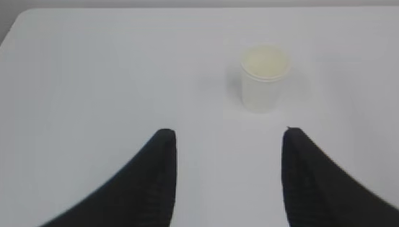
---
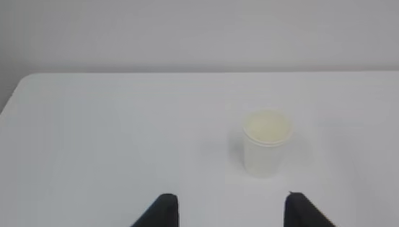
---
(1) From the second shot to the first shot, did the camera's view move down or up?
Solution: down
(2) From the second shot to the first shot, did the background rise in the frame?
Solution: yes
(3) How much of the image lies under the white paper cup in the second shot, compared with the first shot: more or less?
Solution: less
